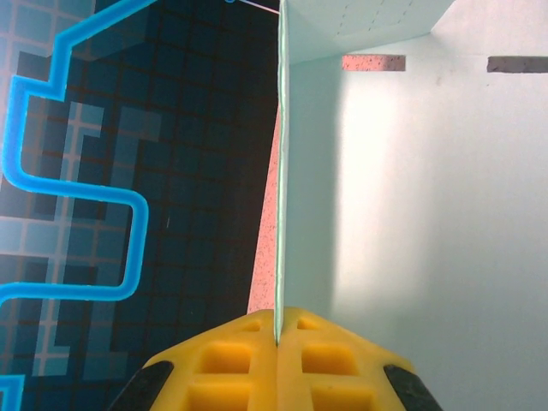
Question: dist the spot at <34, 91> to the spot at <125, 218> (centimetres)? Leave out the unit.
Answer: 16.4

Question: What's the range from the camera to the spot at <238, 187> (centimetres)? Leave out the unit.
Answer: 43.4

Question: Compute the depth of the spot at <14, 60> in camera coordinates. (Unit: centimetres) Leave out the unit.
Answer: 34.4

